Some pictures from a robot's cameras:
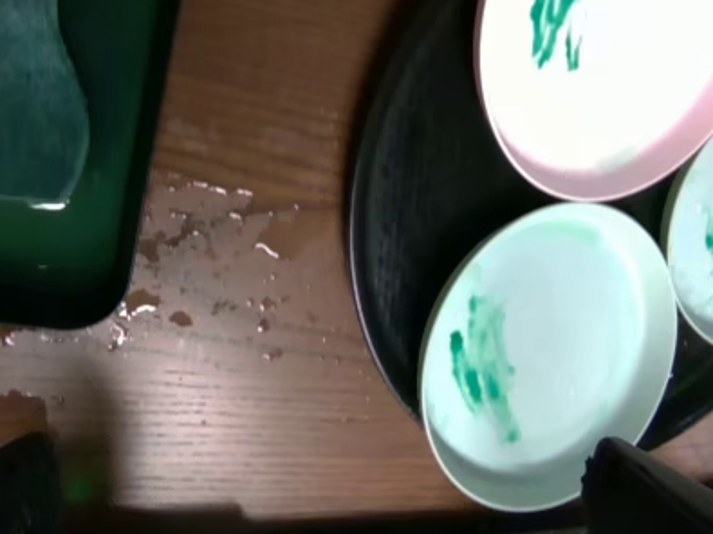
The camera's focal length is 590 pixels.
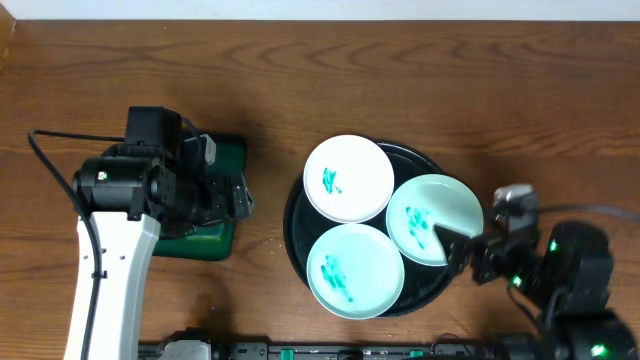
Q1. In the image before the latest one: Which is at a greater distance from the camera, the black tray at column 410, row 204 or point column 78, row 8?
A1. black tray at column 410, row 204

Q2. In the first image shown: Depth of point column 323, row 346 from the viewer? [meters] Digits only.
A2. 0.327

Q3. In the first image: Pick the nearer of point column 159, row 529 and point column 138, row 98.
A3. point column 138, row 98

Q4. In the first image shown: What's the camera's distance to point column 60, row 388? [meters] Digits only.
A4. 0.283

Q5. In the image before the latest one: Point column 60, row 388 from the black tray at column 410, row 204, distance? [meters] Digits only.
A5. 0.201

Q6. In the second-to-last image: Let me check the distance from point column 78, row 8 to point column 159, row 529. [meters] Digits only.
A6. 0.272

